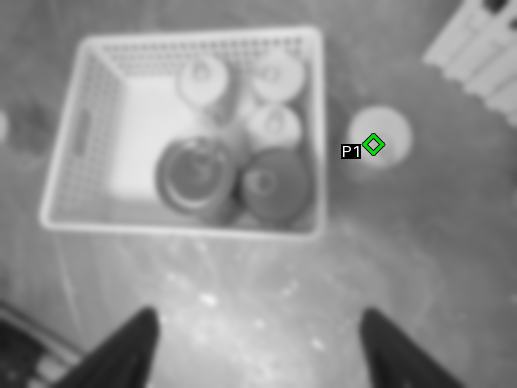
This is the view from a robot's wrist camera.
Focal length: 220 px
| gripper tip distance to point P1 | 25.2 cm |
